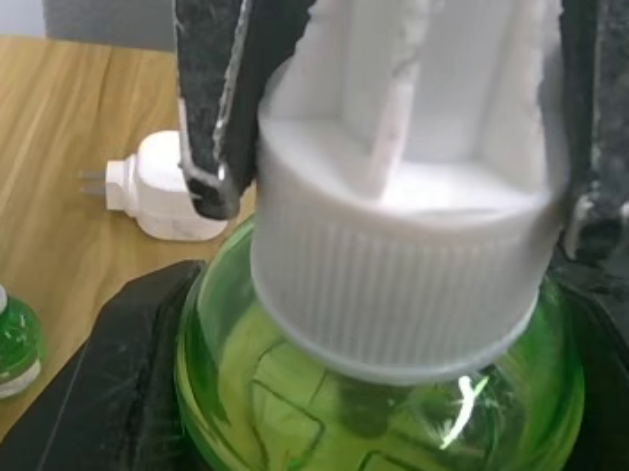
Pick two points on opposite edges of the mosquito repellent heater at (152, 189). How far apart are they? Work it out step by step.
True span ≈ 5.5 cm
Edges: (133, 153), (180, 241)
Apparent span = sqrt((180 - 133)^2 + (241 - 153)^2) = 100 px
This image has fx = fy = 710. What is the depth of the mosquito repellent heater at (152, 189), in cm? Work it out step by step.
Distance = focal length * true span / apparent span = 710 * 5.5 / 100 = 39.0 cm
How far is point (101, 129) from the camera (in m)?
0.472
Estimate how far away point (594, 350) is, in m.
0.071
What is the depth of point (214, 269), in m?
0.075
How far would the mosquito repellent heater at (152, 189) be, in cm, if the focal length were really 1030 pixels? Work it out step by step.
Distance = focal length * true span / apparent span = 1030 * 5.5 / 100 = 56.6 cm
